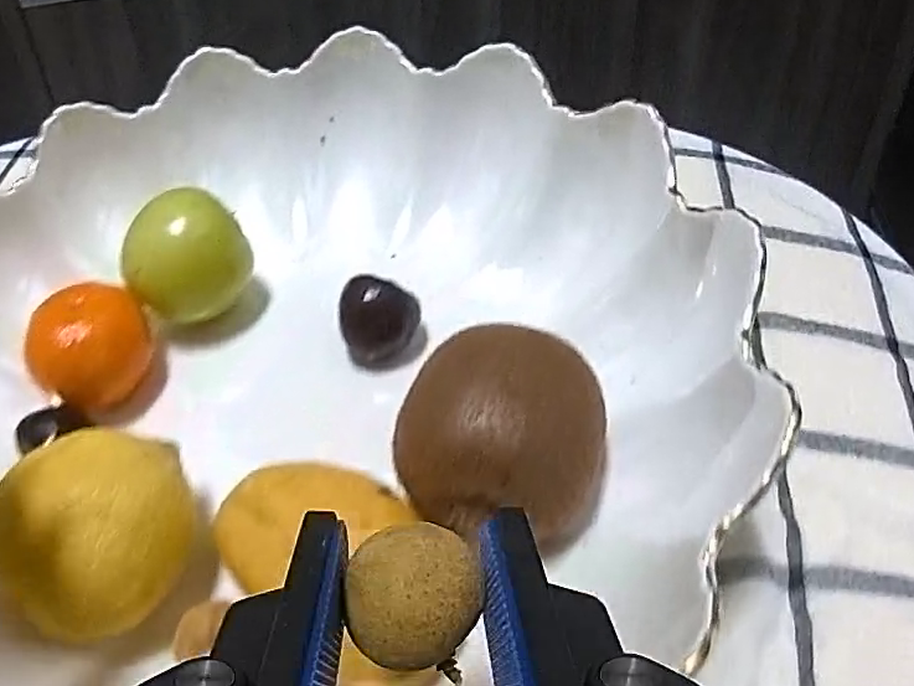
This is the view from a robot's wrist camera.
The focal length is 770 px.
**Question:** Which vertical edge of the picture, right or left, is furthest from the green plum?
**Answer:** right

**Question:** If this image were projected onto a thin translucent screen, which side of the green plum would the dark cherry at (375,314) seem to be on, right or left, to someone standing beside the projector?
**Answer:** right

